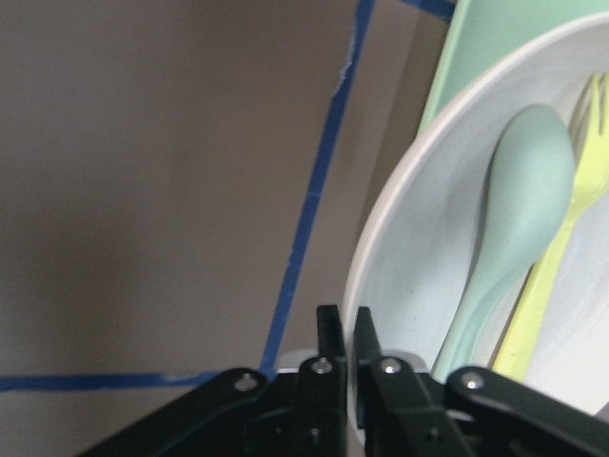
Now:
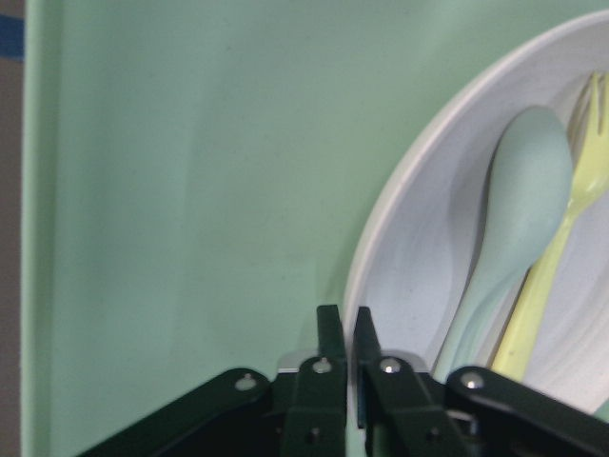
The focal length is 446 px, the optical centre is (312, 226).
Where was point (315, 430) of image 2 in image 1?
on the gripper
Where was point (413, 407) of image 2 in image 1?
on the gripper
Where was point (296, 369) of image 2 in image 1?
on the gripper
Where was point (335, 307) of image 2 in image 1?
on the gripper
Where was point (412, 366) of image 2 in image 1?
on the gripper
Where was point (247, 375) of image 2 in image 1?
on the gripper
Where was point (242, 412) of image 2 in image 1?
on the gripper
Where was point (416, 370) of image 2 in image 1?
on the gripper
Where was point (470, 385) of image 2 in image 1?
on the gripper
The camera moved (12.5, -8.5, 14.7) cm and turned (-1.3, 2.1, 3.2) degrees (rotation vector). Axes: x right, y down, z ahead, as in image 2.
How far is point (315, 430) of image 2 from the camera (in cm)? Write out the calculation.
Same point in image 1: it moves with the camera, so can't triangulate
Depth ≈ 8.2 cm
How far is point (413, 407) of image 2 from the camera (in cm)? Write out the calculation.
Same point in image 1: it moves with the camera, so can't triangulate
Depth ≈ 9.1 cm
